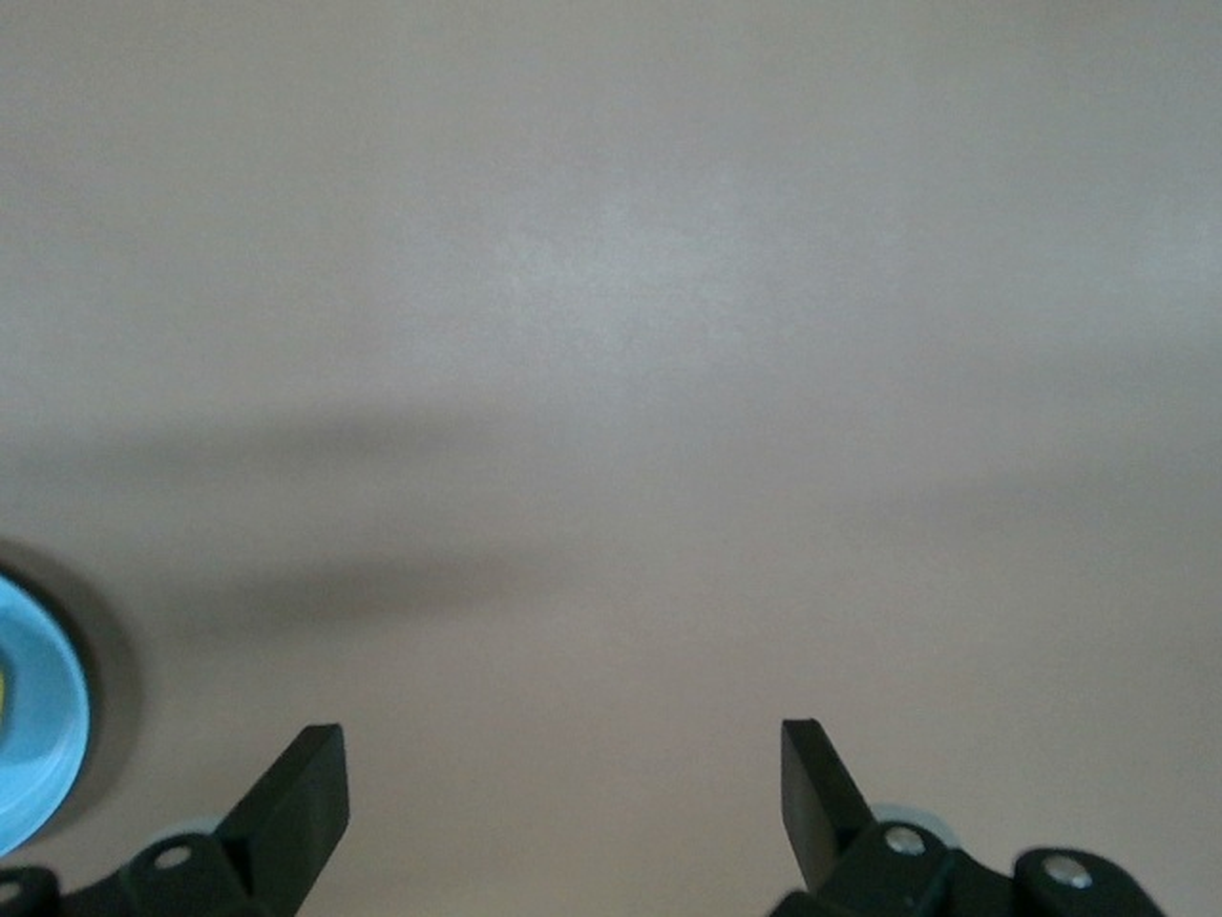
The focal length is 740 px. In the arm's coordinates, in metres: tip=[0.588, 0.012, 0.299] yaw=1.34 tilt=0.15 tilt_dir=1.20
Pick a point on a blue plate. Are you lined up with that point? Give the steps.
Blue plate: pixel (44, 705)
Where the gripper would land: (523, 494)
Gap right in the image: about -0.280 m
Gap up in the image: about -0.113 m
Image right, in the arm's axes = (cos(yaw), sin(yaw)) = (cos(1.34), sin(1.34)) = (0.229, 0.973)
Image up, in the arm's axes = (-sin(yaw), cos(yaw)) = (-0.973, 0.229)
Move = gap right * image right + gap up * image up = -0.280 * (0.229, 0.973) + (-0.113) * (-0.973, 0.229) = (0.046, -0.298) m
Target = tip + move = (0.588, 0.012) + (0.046, -0.298) = (0.634, -0.286) m
Length of the move = sqrt(0.046^2 + (-0.298)^2) = 0.302 m
Lined up (within 0.02 m)? 0.302 >= 0.02, so no
